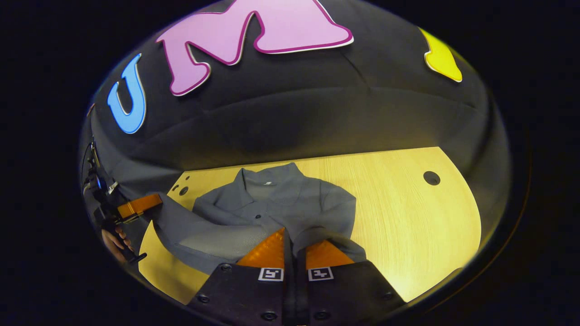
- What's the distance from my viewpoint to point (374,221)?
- 0.23 m
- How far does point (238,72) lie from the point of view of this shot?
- 0.18 m
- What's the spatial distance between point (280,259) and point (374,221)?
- 0.23 m
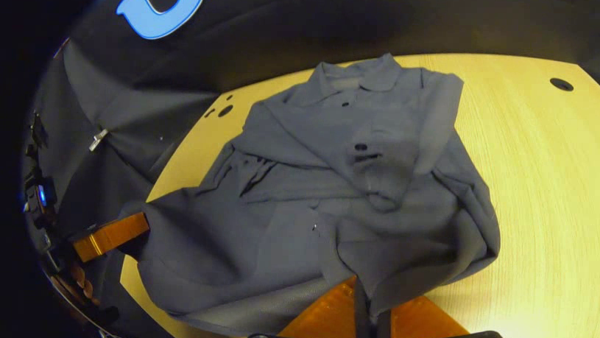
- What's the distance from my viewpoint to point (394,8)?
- 0.33 m
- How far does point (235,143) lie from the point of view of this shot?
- 0.40 m
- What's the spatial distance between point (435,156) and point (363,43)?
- 0.38 m
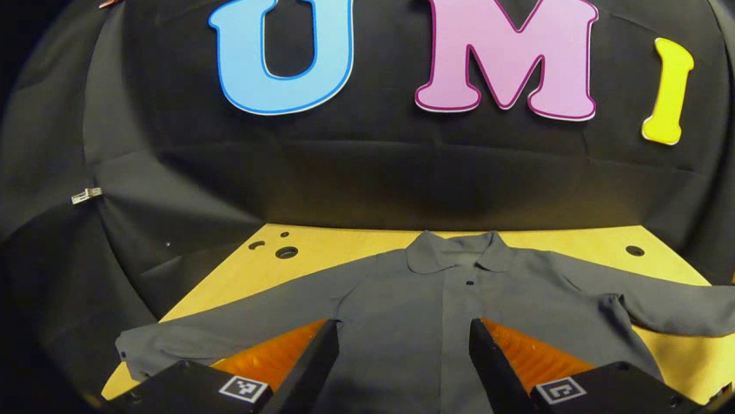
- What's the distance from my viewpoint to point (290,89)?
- 0.47 m
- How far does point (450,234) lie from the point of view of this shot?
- 0.61 m
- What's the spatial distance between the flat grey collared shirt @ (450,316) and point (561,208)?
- 0.39 m
